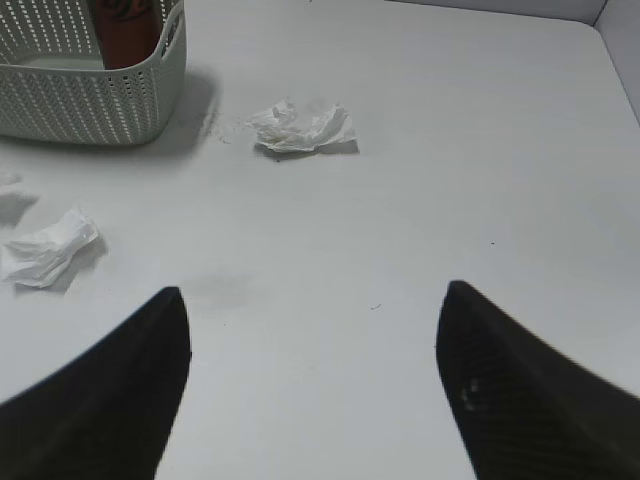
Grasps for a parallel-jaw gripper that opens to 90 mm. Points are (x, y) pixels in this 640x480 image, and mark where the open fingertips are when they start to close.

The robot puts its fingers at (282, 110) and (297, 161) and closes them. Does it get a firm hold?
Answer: Yes

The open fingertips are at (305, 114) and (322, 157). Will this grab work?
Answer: Yes

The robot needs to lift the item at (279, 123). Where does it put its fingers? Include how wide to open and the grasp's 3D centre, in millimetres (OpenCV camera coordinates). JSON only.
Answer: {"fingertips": [[299, 110], [314, 160]], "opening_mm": 71, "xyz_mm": [-15, -84, 472]}

